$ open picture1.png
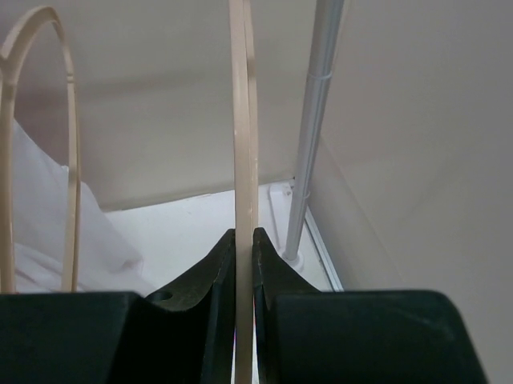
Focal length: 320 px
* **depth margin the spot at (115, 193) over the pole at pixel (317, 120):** 13.9 inches.
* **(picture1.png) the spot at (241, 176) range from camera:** 4.7 inches.
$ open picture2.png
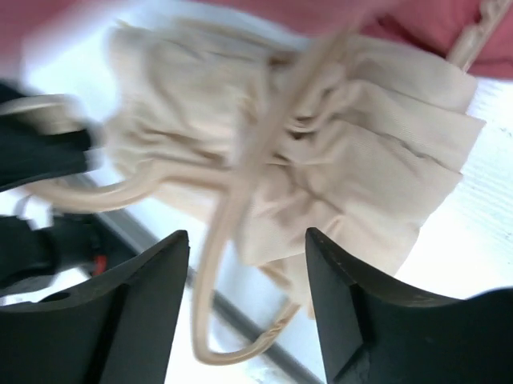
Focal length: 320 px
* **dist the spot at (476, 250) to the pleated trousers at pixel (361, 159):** 3.9 inches.
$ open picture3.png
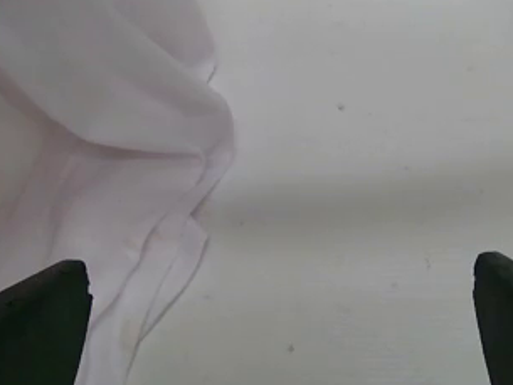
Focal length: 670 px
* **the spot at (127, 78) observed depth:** 11.8 inches.
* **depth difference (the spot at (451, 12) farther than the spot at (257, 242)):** 4.2 inches.
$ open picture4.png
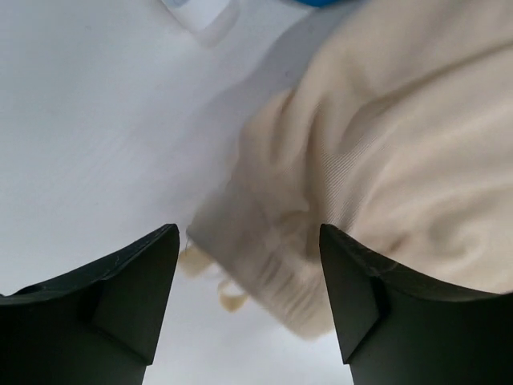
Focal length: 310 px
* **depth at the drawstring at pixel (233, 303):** 9.5 inches.
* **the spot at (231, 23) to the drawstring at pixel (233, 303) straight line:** 7.5 inches.
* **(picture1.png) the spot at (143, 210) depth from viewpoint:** 27.5 inches.
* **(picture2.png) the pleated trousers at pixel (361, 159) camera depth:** 8.8 inches.
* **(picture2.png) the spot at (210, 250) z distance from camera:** 8.4 inches.
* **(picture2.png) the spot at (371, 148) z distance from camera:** 8.6 inches.
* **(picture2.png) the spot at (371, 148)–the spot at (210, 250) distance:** 5.1 inches.
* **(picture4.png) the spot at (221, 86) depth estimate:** 7.0 inches.
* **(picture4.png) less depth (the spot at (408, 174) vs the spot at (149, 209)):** The spot at (408, 174).
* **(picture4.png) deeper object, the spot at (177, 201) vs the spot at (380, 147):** The spot at (177, 201).
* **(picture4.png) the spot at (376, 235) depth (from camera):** 6.7 inches.
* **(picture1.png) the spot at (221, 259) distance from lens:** 4.0 inches.
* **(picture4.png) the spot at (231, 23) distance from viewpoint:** 6.5 inches.
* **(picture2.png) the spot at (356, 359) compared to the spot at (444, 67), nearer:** The spot at (356, 359).
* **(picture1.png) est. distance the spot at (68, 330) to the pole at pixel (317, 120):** 12.0 inches.
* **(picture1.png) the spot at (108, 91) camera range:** 18.9 inches.
